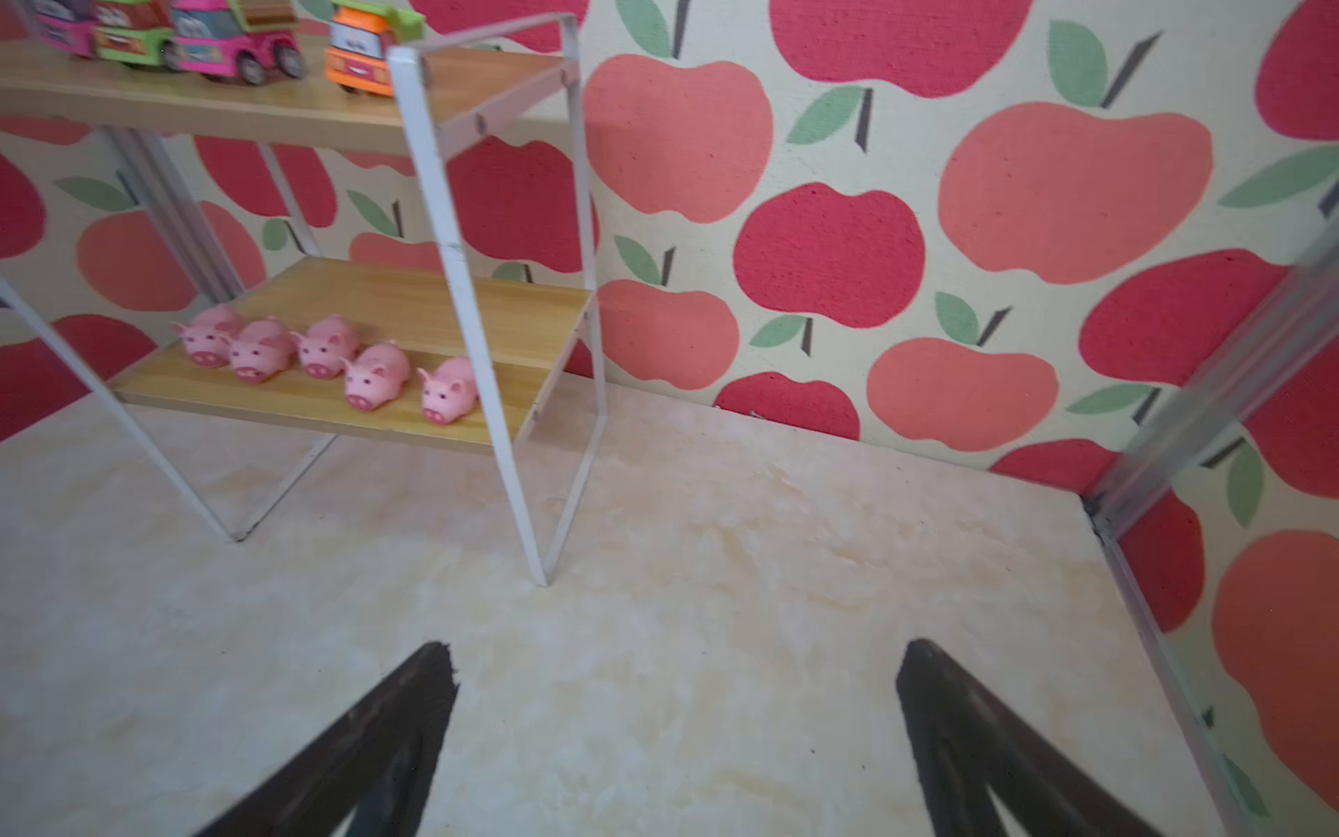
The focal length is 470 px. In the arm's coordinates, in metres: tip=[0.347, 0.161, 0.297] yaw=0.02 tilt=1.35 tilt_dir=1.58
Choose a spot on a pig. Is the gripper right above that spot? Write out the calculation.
Pig: pixel (216, 326)
Going straight down, the gripper lands: below the image
Gap right in the image: about -0.320 m
Gap up in the image: about 0.250 m
Image right, in the arm's axes = (cos(yaw), sin(yaw)) = (cos(0.02), sin(0.02)) = (1.000, 0.020)
Image up, in the arm's axes = (-sin(yaw), cos(yaw)) = (-0.020, 1.000)
Move = gap right * image right + gap up * image up = -0.320 * (1.000, 0.020) + 0.250 * (-0.020, 1.000) = (-0.325, 0.244) m
Goal = tip + move = (0.347, 0.161) + (-0.325, 0.244) = (0.022, 0.405) m
Length of the move = sqrt((-0.325)^2 + 0.244^2) = 0.406 m
Lined up (within 0.02 m)? 0.406 >= 0.02, so no
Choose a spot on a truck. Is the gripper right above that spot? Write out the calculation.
Truck: pixel (234, 36)
Going straight down, the gripper lands: below the image
Gap right in the image: about -0.201 m
Gap up in the image: about 0.222 m
Image right, in the arm's axes = (cos(yaw), sin(yaw)) = (cos(0.02), sin(0.02)) = (1.000, 0.020)
Image up, in the arm's axes = (-sin(yaw), cos(yaw)) = (-0.020, 1.000)
Move = gap right * image right + gap up * image up = -0.201 * (1.000, 0.020) + 0.222 * (-0.020, 1.000) = (-0.205, 0.218) m
Goal = tip + move = (0.347, 0.161) + (-0.205, 0.218) = (0.142, 0.379) m
Length of the move = sqrt((-0.205)^2 + 0.218^2) = 0.299 m
Lined up (within 0.02 m)? 0.299 >= 0.02, so no
